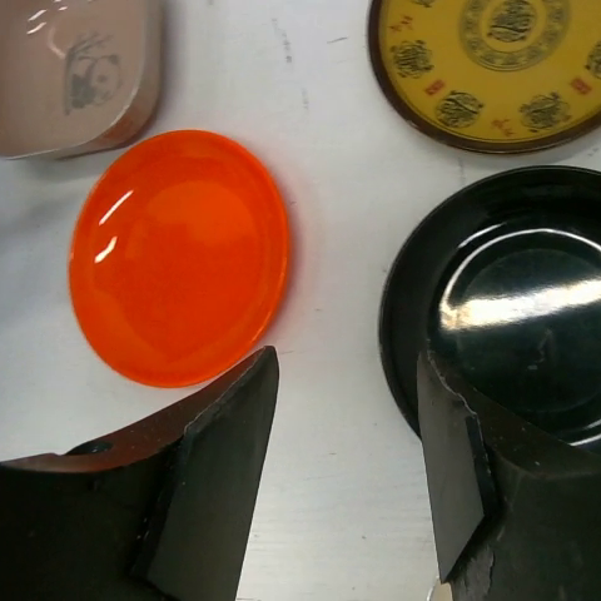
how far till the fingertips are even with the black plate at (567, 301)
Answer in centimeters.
6.7 centimeters
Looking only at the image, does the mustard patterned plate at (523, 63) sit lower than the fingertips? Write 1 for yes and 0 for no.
0
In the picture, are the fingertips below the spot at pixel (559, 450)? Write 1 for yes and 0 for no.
0
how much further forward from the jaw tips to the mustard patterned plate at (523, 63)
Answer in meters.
0.173 meters
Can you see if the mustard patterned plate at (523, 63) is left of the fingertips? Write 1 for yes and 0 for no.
0
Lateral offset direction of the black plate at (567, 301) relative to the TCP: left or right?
right
